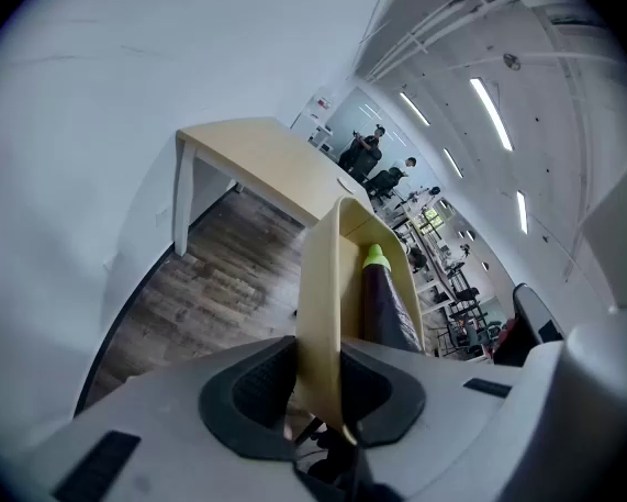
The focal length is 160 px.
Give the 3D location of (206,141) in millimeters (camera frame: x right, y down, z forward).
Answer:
(-325, -347, 404)

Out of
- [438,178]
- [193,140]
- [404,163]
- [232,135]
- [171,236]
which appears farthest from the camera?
[438,178]

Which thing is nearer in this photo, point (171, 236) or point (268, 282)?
point (171, 236)

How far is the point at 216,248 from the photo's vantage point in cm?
102.0

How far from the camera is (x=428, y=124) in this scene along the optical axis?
3.397 meters

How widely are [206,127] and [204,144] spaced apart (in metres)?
0.145

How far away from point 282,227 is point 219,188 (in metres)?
0.688

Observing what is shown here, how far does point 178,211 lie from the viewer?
60.6 centimetres

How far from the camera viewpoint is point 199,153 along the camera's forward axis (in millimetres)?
416

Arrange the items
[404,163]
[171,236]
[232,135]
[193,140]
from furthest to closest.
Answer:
1. [404,163]
2. [171,236]
3. [232,135]
4. [193,140]

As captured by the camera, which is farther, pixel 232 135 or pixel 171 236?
pixel 171 236

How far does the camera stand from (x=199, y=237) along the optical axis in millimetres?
972

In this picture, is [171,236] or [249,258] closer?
[171,236]

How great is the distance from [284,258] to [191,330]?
0.871 metres

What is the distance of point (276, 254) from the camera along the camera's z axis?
134.5 centimetres

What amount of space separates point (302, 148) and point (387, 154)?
17.252 ft

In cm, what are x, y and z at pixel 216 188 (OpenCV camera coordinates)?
(-67.5, -44.8, 102.3)

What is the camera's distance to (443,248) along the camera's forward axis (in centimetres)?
415.2

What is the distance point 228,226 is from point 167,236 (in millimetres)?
533

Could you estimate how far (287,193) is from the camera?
0.512 metres

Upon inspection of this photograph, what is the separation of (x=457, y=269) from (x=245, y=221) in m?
5.366

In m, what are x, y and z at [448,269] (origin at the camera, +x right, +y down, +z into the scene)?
(3.792, 0.499, 3.965)

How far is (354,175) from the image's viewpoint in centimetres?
245.8
